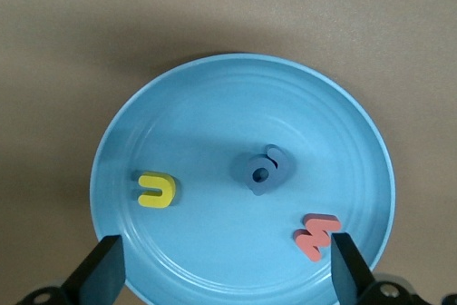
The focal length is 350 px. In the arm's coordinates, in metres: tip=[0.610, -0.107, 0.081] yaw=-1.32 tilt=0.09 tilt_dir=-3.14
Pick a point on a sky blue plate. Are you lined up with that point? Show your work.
Sky blue plate: pixel (231, 100)
Where the gripper would land: (236, 173)
Error right in the image ~ -0.002 m
Error up in the image ~ 0.052 m
Image right, in the arm's axes = (cos(yaw), sin(yaw)) = (cos(-1.32), sin(-1.32)) = (0.248, -0.969)
Image up, in the arm's axes = (-sin(yaw), cos(yaw)) = (0.969, 0.248)
Move = error right * image right + error up * image up = -0.002 * (0.248, -0.969) + 0.052 * (0.969, 0.248) = (0.050, 0.015) m
Target = tip + move = (0.610, -0.107) + (0.050, 0.015) = (0.660, -0.092) m
Distance to move = sqrt(0.050**2 + 0.015**2) = 0.052 m
Lined up (within 0.02 m)? 0.052 >= 0.02, so no
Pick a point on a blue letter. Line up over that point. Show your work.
Blue letter: pixel (266, 169)
Where the gripper would land: (236, 173)
Error right in the image ~ 0.020 m
Error up in the image ~ 0.006 m
Image right, in the arm's axes = (cos(yaw), sin(yaw)) = (cos(-1.32), sin(-1.32)) = (0.248, -0.969)
Image up, in the arm's axes = (-sin(yaw), cos(yaw)) = (0.969, 0.248)
Move = error right * image right + error up * image up = 0.020 * (0.248, -0.969) + 0.006 * (0.969, 0.248) = (0.011, -0.018) m
Target = tip + move = (0.610, -0.107) + (0.011, -0.018) = (0.621, -0.125) m
Distance to move = sqrt(0.011**2 + (-0.018)**2) = 0.021 m
Lined up before the move (within 0.02 m)? 0.021 >= 0.02, so no
